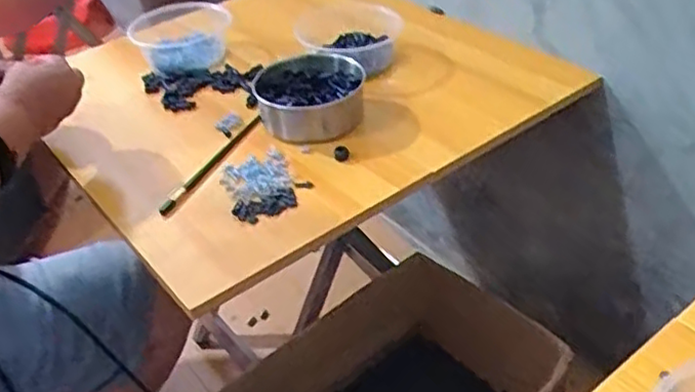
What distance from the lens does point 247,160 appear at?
0.825 metres

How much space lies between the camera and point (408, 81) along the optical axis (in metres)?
0.935

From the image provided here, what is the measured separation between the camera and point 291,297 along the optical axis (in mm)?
1367

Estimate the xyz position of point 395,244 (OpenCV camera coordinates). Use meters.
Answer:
(0.097, 0.099, 1.416)

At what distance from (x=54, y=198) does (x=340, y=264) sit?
50.7cm

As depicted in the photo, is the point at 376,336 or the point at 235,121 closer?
the point at 235,121

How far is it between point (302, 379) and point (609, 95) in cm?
58.3

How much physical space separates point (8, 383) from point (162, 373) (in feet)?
0.641

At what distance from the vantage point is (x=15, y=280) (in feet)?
2.492

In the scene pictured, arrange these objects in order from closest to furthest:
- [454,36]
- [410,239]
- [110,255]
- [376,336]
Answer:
[110,255] → [454,36] → [376,336] → [410,239]

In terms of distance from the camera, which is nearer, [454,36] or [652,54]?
[652,54]

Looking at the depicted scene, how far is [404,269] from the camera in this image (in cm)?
106.9

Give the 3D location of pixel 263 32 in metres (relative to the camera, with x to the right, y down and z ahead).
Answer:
(-0.132, -0.258, 1.095)

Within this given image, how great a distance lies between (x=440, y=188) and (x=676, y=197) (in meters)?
0.482

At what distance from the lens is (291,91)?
2.875 feet

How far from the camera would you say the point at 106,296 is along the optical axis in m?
0.801

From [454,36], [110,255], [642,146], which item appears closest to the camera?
[110,255]

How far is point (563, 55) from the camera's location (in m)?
0.968

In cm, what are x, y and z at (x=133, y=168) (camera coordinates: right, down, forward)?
(-25.6, -3.3, 83.1)

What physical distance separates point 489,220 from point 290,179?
0.627m

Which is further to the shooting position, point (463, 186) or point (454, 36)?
point (463, 186)

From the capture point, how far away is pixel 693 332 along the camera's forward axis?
556 mm

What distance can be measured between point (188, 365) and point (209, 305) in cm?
74.6
